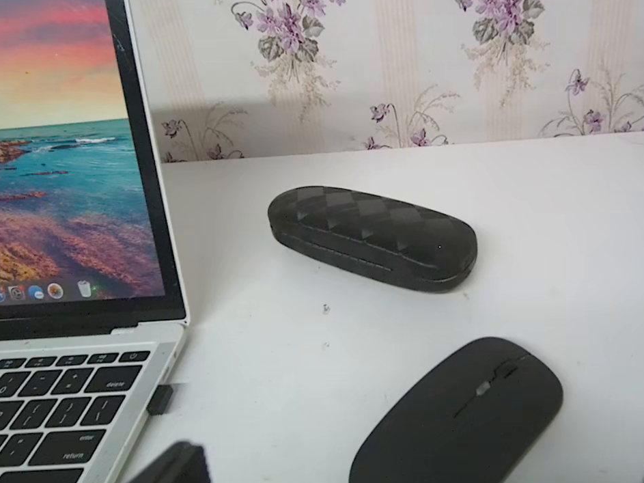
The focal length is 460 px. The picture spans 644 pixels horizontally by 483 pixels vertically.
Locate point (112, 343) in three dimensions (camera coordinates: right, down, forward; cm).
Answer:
(-12.2, 5.6, 32.0)

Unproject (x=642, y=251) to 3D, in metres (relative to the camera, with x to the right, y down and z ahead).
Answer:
(0.225, 0.007, 0.285)

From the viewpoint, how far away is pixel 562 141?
415mm

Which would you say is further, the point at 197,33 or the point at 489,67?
the point at 197,33

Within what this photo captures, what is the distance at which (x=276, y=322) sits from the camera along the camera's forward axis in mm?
310

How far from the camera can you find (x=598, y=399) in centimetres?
21.9

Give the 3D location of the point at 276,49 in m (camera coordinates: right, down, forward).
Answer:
(-0.042, -0.185, 0.479)

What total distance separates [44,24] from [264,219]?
0.613ft

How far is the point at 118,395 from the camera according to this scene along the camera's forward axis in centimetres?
28.8

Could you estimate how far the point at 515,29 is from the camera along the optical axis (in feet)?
1.37

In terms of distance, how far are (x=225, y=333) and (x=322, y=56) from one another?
28.7 cm

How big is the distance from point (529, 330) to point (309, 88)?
337 millimetres

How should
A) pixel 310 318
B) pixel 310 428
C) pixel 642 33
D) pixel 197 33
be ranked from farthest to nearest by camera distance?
pixel 197 33 → pixel 642 33 → pixel 310 318 → pixel 310 428

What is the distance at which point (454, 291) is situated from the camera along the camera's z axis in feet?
0.97

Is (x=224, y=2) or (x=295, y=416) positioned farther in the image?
(x=224, y=2)

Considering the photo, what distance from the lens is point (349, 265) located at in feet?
1.04

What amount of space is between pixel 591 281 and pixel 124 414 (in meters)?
0.28

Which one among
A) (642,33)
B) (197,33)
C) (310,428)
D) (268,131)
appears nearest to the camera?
(310,428)

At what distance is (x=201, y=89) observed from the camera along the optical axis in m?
0.52

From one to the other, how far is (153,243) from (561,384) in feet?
0.80

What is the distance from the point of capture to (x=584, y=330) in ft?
0.82

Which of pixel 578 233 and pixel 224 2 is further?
pixel 224 2

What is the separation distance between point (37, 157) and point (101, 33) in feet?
0.26
